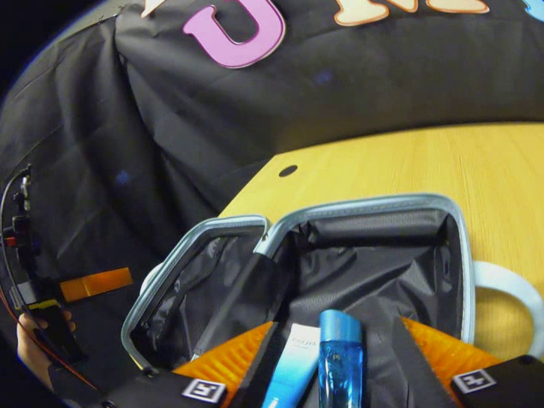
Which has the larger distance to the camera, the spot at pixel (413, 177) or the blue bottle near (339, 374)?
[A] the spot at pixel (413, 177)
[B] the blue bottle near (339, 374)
[A] the spot at pixel (413, 177)
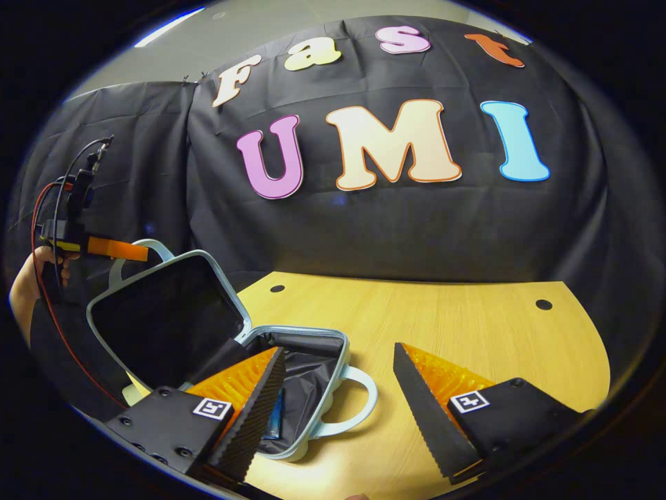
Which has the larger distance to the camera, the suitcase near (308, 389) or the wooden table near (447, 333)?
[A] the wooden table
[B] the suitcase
[A] the wooden table
